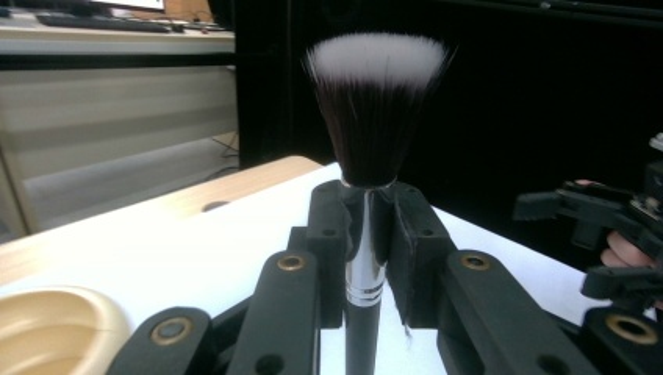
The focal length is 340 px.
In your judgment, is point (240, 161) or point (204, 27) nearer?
point (240, 161)

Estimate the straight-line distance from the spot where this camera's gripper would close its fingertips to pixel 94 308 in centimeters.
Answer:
17.5

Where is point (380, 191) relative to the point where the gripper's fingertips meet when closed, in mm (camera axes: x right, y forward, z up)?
(2, -30, 6)

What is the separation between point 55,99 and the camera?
3.855 feet

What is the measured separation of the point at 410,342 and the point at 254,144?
4.330ft

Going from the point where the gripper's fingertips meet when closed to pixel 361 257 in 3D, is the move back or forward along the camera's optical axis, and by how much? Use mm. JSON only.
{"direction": "back", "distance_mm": 20}

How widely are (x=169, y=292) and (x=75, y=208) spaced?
1.430m

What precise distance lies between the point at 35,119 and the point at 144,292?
122.2 cm

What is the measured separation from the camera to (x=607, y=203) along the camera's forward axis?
288 millimetres

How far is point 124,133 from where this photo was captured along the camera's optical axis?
141.2cm

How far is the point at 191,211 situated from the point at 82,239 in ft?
0.430

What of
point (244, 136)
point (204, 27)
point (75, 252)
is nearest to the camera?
point (75, 252)

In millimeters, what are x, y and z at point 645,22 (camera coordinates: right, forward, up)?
(728, 782, 382)

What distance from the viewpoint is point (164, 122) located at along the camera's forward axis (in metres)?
1.544

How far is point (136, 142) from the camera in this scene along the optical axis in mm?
1472

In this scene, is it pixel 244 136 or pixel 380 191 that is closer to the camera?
pixel 380 191

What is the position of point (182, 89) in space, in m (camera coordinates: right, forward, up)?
(-0.686, 1.560, 0.451)

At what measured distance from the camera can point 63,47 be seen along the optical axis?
2.957 feet

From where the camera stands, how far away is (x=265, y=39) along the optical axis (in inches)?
52.07

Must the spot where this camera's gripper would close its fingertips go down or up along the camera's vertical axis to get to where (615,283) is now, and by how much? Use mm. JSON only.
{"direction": "down", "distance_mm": 56}

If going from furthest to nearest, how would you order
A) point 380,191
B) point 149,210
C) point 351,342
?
point 149,210 > point 351,342 > point 380,191

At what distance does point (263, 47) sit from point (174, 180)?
0.898 meters

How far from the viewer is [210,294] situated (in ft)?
1.085

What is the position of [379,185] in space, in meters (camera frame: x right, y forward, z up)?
(0.012, 0.082, 0.000)

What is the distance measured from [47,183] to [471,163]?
65.49 inches

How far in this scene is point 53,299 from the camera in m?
0.196

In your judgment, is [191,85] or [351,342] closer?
[351,342]
